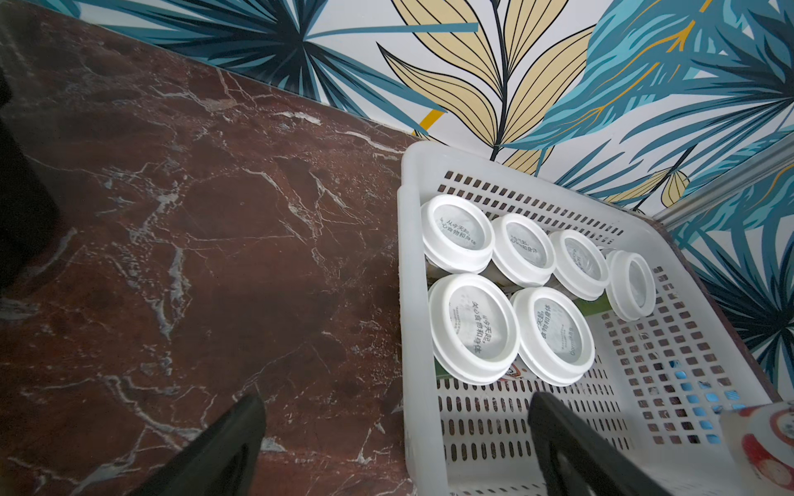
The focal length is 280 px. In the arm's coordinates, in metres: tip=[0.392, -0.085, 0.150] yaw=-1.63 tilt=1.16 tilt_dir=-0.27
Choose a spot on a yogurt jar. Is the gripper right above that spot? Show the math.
Yogurt jar: at (472, 315)
Going straight down, the gripper lands at: (316, 437)
Offset right in the image ≈ 0.087 m
Offset up in the image ≈ 0.067 m
Image right, in the arm's axes = (cos(yaw), sin(yaw)) = (cos(-1.63), sin(-1.63)) = (-0.059, -0.998)
Image up, in the arm's axes = (-sin(yaw), cos(yaw)) = (0.998, -0.059)
Move = offset right × image right + offset up × image up = 0.087 × (-0.059, -0.998) + 0.067 × (0.998, -0.059) = (0.062, -0.091) m
New position = tip + move = (0.392, -0.085) + (0.062, -0.091) = (0.454, -0.176) m
Length of the move = √(0.062² + (-0.091)²) = 0.110 m
Lined up (within 0.02 m)? 0.110 ≥ 0.02, so no
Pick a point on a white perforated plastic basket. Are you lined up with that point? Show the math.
White perforated plastic basket: at (671, 373)
Going straight down, the gripper lands at: (316, 437)
Offset right in the image ≈ 0.350 m
Offset up in the image ≈ 0.057 m
Image right, in the arm's axes = (cos(yaw), sin(yaw)) = (cos(-1.63), sin(-1.63)) = (-0.059, -0.998)
Image up, in the arm's axes = (-sin(yaw), cos(yaw)) = (0.998, -0.059)
Move = offset right × image right + offset up × image up = 0.350 × (-0.059, -0.998) + 0.057 × (0.998, -0.059) = (0.036, -0.353) m
New position = tip + move = (0.392, -0.085) + (0.036, -0.353) = (0.428, -0.438) m
Length of the move = √(0.036² + (-0.353)²) = 0.355 m
Lined up (within 0.02 m)? 0.355 ≥ 0.02, so no
